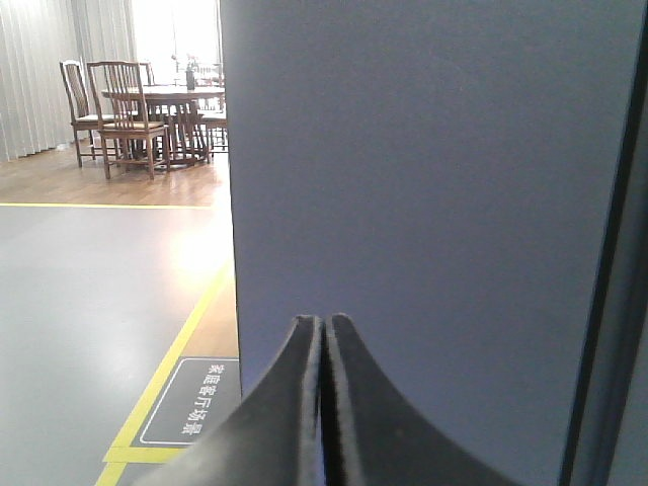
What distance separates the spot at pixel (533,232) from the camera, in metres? 0.505
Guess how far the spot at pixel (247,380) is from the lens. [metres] 0.585
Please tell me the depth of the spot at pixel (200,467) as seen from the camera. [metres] 0.061
